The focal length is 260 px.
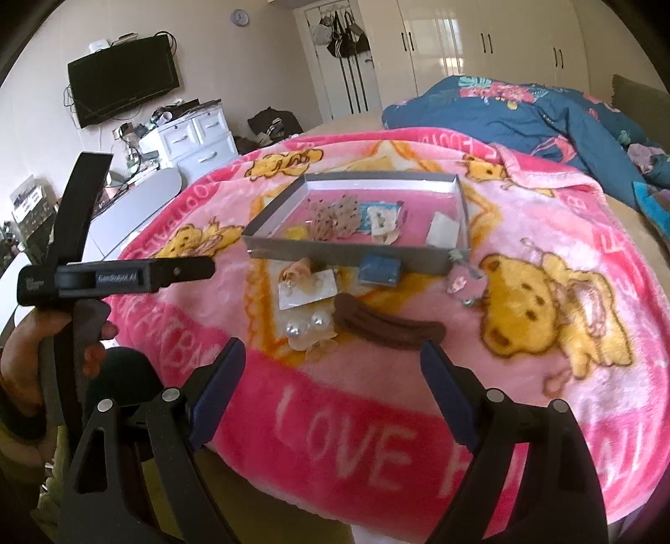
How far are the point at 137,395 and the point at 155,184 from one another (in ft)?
4.103

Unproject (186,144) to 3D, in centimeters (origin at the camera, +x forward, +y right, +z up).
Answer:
(119.4, -86.8, 77.0)

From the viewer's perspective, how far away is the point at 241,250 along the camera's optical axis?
38.9 cm

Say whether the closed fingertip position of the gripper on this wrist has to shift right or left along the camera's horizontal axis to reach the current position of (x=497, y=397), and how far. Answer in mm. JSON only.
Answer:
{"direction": "right", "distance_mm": 56}

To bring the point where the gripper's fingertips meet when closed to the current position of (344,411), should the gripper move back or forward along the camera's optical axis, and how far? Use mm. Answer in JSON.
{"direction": "forward", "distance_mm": 51}

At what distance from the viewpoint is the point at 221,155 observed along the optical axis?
4.718ft

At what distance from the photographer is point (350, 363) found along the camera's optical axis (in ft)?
0.693

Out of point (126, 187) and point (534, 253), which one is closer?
point (534, 253)

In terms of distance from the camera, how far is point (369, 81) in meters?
2.544

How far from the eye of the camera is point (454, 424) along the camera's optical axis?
74mm

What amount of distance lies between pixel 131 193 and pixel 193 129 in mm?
578

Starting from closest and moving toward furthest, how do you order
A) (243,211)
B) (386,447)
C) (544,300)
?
(386,447), (544,300), (243,211)

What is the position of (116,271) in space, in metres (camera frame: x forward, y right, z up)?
(0.111, -0.127, 0.002)

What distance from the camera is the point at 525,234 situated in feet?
0.932

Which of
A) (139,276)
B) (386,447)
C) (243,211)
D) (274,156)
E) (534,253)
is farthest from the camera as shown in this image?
(274,156)

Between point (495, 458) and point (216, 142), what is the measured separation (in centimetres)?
180.5

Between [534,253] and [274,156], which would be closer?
[534,253]

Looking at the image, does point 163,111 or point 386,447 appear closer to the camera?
point 386,447

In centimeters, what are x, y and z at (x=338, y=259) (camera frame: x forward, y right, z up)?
(31.1, 0.6, 1.8)

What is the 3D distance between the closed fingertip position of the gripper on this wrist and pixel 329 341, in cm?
10.6

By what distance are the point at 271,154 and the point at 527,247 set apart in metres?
0.724

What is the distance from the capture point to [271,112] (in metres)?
2.009

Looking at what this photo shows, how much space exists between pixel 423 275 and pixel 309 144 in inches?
26.25

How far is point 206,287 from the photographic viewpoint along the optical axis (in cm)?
32.6

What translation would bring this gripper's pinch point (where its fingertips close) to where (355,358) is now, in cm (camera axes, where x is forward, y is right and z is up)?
(8.5, 1.8, -3.6)

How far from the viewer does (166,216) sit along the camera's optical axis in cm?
53.1

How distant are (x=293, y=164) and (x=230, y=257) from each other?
405 mm
